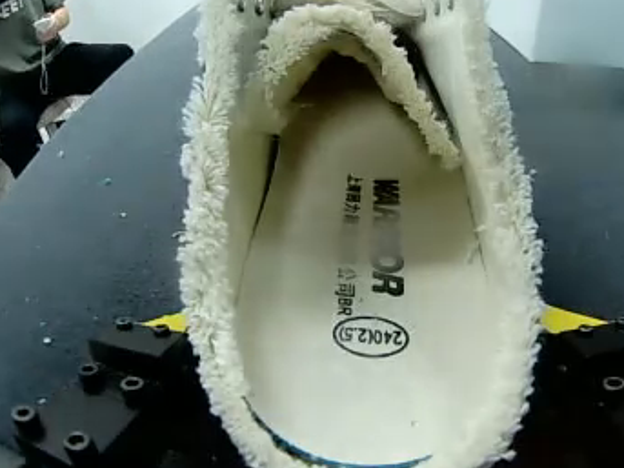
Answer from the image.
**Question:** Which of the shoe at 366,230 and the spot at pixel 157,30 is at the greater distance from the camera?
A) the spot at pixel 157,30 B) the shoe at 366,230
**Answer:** A)

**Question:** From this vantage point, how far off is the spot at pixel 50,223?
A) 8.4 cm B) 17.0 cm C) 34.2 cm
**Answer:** B)

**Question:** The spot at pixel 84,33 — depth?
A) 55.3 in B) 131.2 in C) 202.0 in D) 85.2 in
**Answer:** A)

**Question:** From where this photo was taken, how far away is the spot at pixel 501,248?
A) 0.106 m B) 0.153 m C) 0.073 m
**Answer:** C)

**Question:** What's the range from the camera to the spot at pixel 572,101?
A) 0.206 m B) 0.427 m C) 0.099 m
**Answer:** A)

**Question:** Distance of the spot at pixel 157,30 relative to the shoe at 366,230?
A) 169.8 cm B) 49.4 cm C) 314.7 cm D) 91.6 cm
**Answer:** A)

